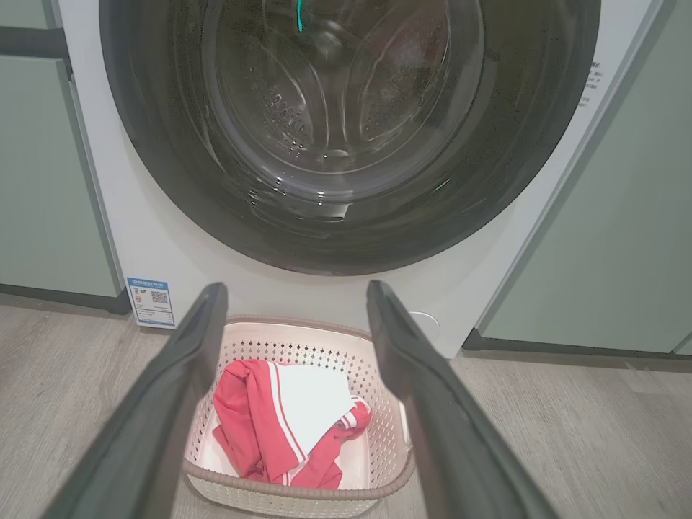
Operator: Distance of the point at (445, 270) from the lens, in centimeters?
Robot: Its depth is about 57.8 centimeters.
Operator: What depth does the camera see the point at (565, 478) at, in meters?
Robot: I'd say 0.591 meters.
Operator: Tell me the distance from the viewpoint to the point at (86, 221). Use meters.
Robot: I'd estimate 0.509 meters.
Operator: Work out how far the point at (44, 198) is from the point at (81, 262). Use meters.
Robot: Just about 0.123 meters.
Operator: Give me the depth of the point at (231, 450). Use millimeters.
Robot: Roughly 482 millimeters.
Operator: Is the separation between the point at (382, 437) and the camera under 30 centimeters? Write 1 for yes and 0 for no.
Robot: 0
